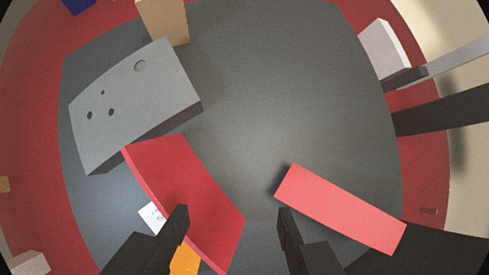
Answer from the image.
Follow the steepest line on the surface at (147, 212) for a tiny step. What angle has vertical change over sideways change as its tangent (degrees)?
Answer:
0°
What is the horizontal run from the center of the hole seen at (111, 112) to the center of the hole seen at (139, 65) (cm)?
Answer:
8cm
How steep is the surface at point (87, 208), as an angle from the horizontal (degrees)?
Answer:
0°
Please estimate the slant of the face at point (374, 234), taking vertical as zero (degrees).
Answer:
66°
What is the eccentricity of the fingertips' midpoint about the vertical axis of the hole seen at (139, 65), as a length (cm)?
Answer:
23cm
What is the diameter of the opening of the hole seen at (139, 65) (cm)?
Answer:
2cm
